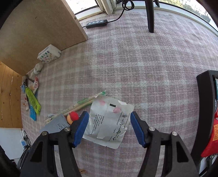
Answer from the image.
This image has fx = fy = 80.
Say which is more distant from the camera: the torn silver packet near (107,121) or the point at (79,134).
torn silver packet near (107,121)
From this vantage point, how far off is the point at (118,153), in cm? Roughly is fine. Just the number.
14
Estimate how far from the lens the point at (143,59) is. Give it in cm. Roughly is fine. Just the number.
15
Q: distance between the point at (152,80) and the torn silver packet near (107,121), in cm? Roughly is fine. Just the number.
11
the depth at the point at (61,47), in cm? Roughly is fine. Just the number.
20
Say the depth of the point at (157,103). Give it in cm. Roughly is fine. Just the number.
13
